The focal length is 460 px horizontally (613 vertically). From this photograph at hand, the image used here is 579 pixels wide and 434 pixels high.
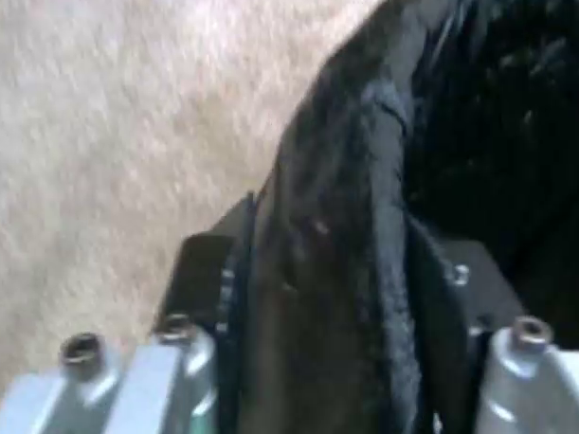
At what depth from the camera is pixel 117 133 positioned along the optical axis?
1.306 ft

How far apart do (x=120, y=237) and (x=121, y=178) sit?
0.135 ft

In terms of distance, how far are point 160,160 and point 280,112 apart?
0.131m

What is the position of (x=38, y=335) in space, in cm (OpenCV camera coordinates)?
(-17.4, 6.2, 31.7)

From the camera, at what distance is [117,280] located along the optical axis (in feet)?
1.151

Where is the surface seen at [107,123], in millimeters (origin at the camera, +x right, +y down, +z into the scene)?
(-156, -60, 399)

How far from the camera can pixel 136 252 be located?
365mm

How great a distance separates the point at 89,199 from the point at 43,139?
0.177ft

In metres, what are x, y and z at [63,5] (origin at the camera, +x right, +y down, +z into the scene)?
(-0.208, -0.146, 0.429)

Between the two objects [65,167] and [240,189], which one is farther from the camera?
[240,189]

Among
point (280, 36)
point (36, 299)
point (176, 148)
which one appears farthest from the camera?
point (280, 36)

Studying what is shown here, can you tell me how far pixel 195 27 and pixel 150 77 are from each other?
0.073 meters

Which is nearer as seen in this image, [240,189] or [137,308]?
[137,308]

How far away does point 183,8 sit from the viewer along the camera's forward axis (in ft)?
1.581

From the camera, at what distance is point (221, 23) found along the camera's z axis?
49.1 centimetres

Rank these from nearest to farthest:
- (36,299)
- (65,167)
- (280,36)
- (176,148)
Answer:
(36,299) → (65,167) → (176,148) → (280,36)

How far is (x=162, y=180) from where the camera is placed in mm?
397

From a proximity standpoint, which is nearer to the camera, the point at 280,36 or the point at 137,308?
the point at 137,308

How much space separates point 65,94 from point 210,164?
129mm

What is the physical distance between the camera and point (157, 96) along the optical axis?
42.8cm

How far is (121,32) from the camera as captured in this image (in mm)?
441

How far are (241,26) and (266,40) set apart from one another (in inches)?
1.16

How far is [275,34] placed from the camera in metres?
0.514
